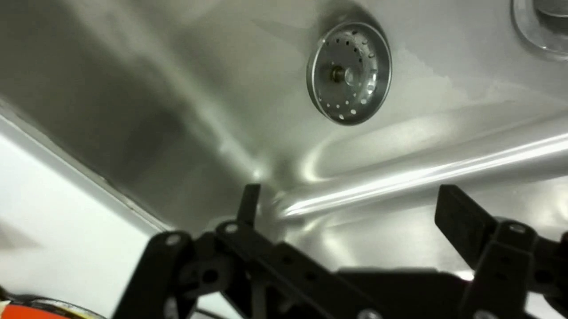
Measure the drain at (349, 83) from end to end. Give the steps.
True size ≈ 9.1 cm
Opposite edges: (349, 22), (349, 124)
Size in pixels = 124 - 22 = 102 px
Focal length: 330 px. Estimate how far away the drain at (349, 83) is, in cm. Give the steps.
Distance from the camera = focal length * true size / size in pixels = 330 * 9.1 / 102 = 29.4 cm
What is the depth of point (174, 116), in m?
0.319
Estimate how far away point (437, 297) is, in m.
0.085
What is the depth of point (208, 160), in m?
0.341
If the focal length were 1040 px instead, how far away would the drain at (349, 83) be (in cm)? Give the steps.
Distance from the camera = focal length * true size / size in pixels = 1040 * 9.1 / 102 = 92.8 cm
